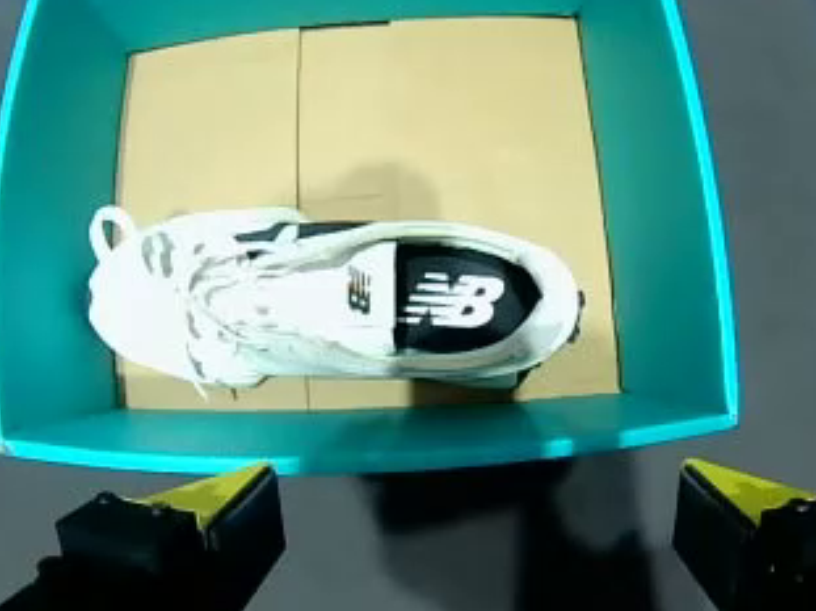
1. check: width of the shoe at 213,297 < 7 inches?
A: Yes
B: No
A
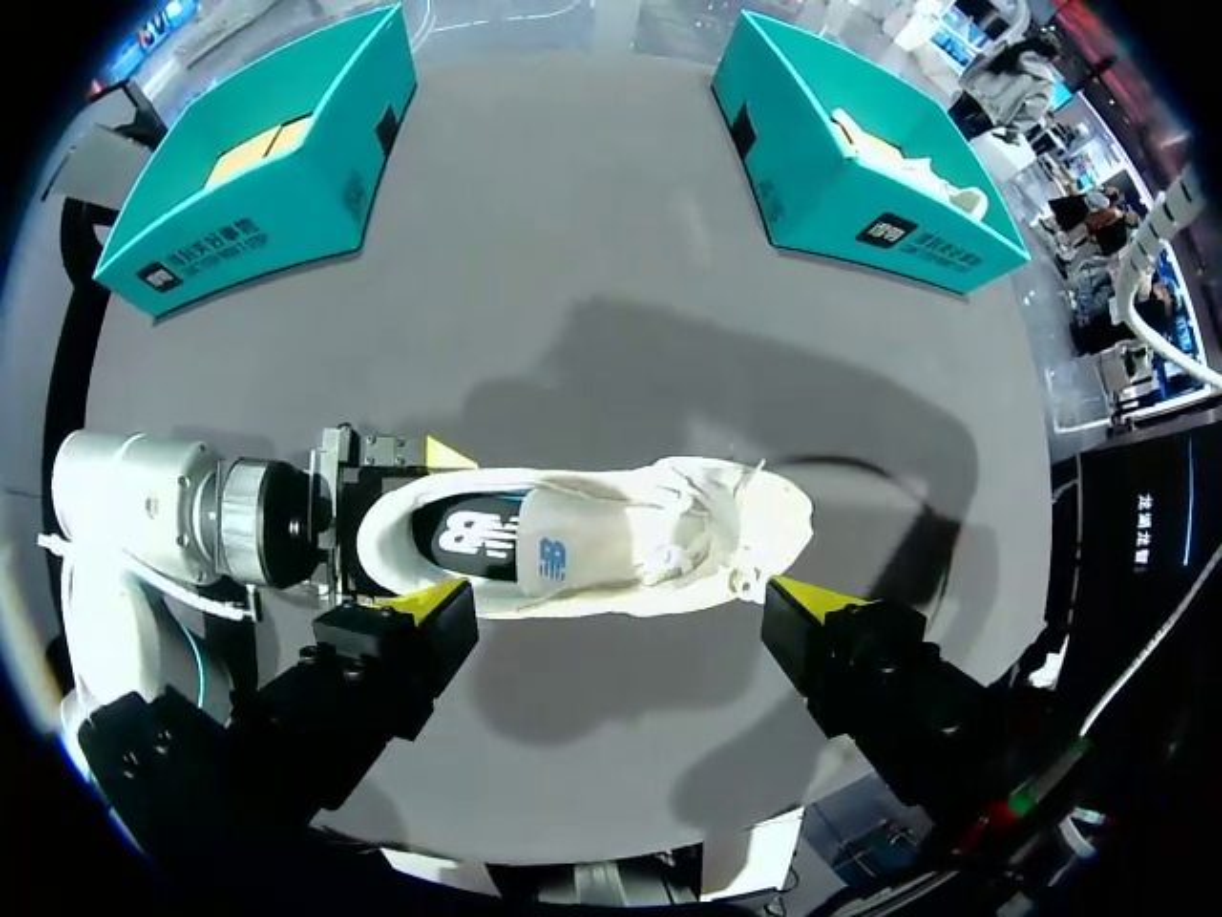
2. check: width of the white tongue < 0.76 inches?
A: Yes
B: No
B
